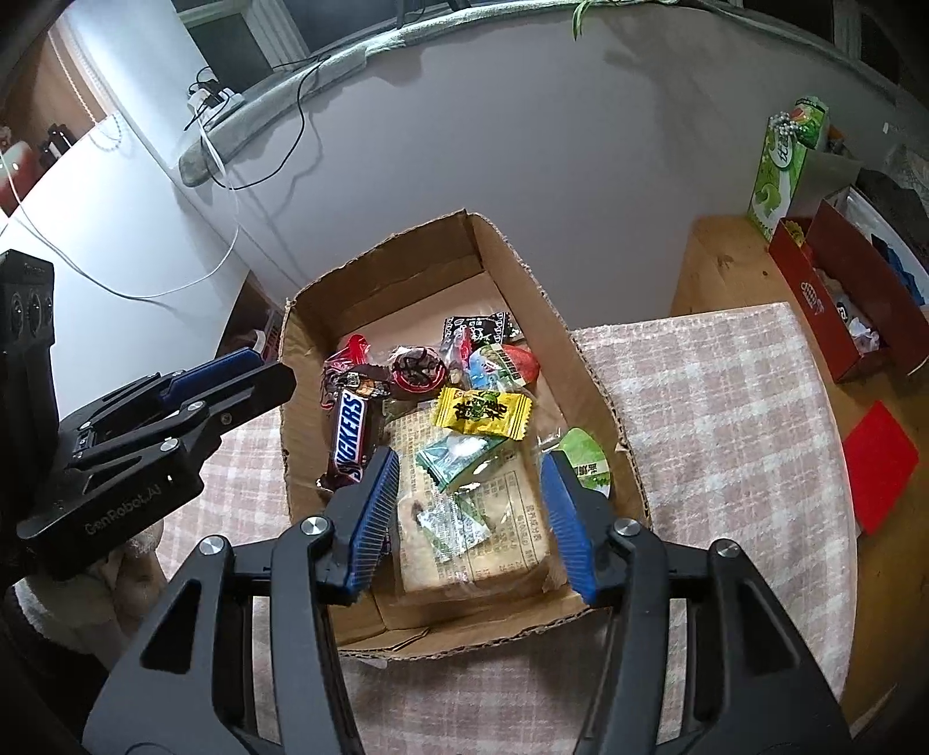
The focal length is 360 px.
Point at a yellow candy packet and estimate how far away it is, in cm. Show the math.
Pixel: (483, 412)
Edges: (436, 406), (529, 418)
Apparent span = √((529 - 436)² + (418 - 406)²) = 94 px
Physical span ≈ 4.7 cm
Distance from the camera = focal length × physical span / apparent span = 360 × 4.7 / 94 = 18.0 cm
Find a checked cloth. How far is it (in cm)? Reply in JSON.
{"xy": [726, 417], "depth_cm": 18.7}
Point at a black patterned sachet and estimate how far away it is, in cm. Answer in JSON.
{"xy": [478, 327], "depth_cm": 25.0}
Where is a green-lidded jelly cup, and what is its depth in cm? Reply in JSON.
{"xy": [585, 466], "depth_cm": 17.1}
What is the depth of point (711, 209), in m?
0.555
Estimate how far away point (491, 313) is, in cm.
26.9
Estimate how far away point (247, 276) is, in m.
0.702
